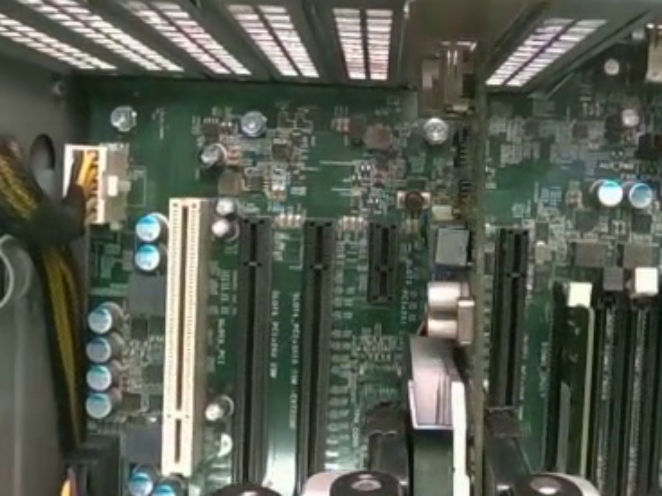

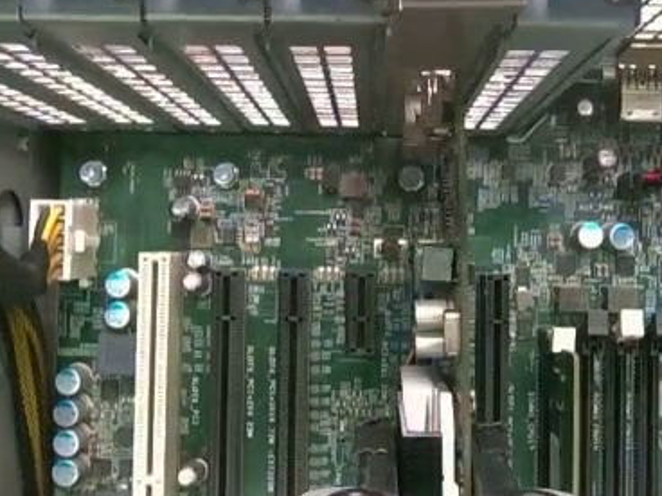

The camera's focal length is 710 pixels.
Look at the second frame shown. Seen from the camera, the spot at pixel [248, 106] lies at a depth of 18.7 cm.
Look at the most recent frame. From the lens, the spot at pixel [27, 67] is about 15.0 cm away.
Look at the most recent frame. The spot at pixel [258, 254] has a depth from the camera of 22.5 cm.
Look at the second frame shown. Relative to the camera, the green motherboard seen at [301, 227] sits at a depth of 22.4 cm.
